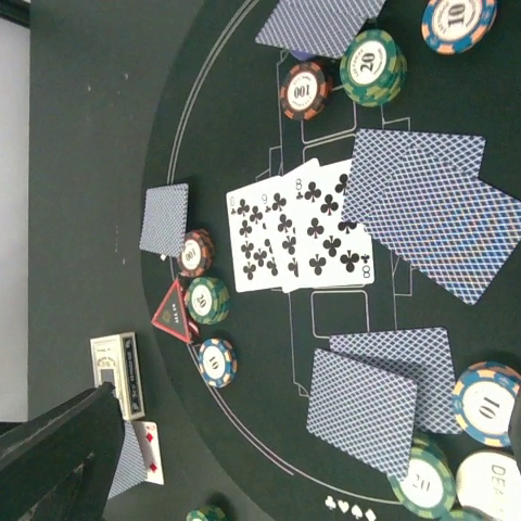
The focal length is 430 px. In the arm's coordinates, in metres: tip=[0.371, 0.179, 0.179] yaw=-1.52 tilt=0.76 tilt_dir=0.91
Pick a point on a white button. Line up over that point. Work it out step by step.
White button: at (493, 490)
Going straight down, the gripper lands at: (498, 325)
Gap right in the picture ≈ -0.003 m
Gap up in the picture ≈ -0.091 m
Picture right, in the arm's axes = (cos(yaw), sin(yaw)) = (cos(-1.52), sin(-1.52)) = (0.051, -0.999)
Picture up, in the arm's axes = (-sin(yaw), cos(yaw)) = (0.999, 0.051)
Move = gap right * picture right + gap up * picture up = -0.003 * (0.051, -0.999) + (-0.091) * (0.999, 0.051) = (-0.091, -0.002) m
New position = tip + move = (0.371, 0.179) + (-0.091, -0.002) = (0.280, 0.177) m
Distance to move = sqrt((-0.091)^2 + (-0.002)^2) = 0.091 m
Already lined up (within 0.02 m)? 0.091 >= 0.02, so no
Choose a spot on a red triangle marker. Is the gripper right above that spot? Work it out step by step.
Red triangle marker: at (175, 313)
Going straight down, the gripper lands at: (498, 325)
Gap right in the picture ≈ -0.278 m
Gap up in the picture ≈ -0.009 m, after correcting for the viewing angle (in raw pixels, the point is above the landing spot)
Picture right, in the arm's axes = (cos(yaw), sin(yaw)) = (cos(-1.52), sin(-1.52)) = (0.051, -0.999)
Picture up, in the arm's axes = (-sin(yaw), cos(yaw)) = (0.999, 0.051)
Move = gap right * picture right + gap up * picture up = -0.278 * (0.051, -0.999) + (-0.009) * (0.999, 0.051) = (-0.023, 0.277) m
New position = tip + move = (0.371, 0.179) + (-0.023, 0.277) = (0.348, 0.456) m
Distance to move = sqrt((-0.023)^2 + 0.277^2) = 0.278 m
Lined up (within 0.02 m)? 0.278 >= 0.02, so no
